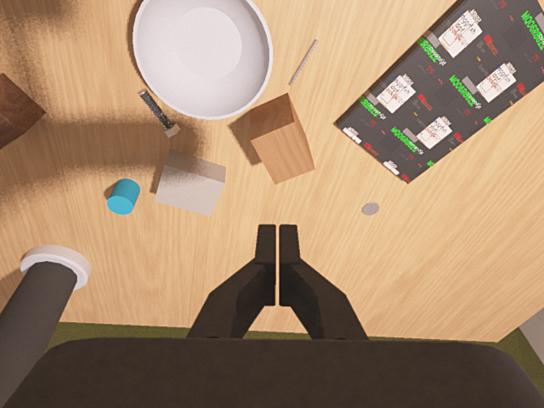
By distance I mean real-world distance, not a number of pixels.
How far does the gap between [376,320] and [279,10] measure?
0.592 meters

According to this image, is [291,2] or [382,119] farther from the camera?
[382,119]

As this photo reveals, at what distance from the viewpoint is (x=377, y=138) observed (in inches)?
14.61

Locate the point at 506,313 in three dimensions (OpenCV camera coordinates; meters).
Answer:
(0.483, 0.225, 0.675)

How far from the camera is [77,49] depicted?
11.97 inches

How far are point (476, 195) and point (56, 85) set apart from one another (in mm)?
524

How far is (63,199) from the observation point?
41.7 centimetres

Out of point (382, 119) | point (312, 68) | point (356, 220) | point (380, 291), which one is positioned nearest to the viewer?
point (312, 68)

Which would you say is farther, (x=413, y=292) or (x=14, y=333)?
(x=413, y=292)

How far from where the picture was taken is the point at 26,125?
0.312m

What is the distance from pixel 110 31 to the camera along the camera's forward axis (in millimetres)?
295

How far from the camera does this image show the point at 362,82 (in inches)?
13.36

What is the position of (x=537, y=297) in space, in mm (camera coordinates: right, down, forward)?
(519, 182, 641)

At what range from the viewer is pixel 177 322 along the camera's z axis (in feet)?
2.056

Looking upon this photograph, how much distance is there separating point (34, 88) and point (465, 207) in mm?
545

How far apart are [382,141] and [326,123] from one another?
0.067m

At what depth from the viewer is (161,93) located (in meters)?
0.301

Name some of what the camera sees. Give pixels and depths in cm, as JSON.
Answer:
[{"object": "bowl", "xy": [203, 54], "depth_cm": 30.9}, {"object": "block", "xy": [280, 139], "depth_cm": 30.3}, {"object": "book", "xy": [450, 83], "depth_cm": 33.3}, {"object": "bolt", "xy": [160, 115], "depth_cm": 33.9}, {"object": "cylinder", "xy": [123, 196], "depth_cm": 37.8}, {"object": "coin", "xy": [371, 208], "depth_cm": 45.6}]
